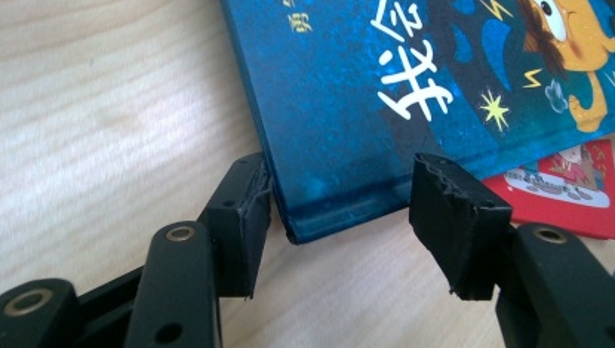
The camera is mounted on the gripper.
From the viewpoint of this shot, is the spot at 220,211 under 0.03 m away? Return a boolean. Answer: false
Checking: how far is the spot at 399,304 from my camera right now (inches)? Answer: about 5.2 in
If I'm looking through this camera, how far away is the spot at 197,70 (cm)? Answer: about 11.9 cm
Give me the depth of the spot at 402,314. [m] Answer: about 0.131 m
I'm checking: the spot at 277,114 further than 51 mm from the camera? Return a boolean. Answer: true
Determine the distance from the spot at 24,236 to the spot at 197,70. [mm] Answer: about 74 mm
